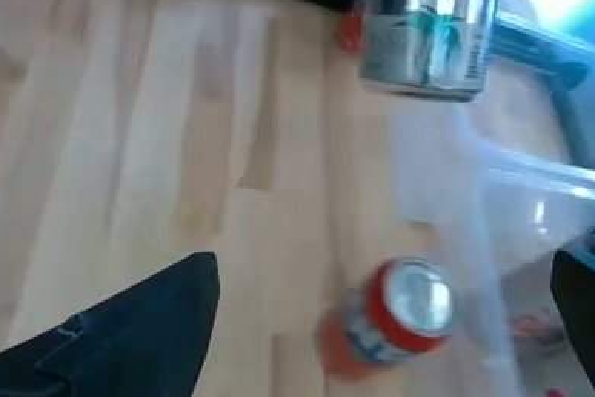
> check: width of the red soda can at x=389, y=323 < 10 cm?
Yes
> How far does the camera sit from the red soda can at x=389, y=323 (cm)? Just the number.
31.2
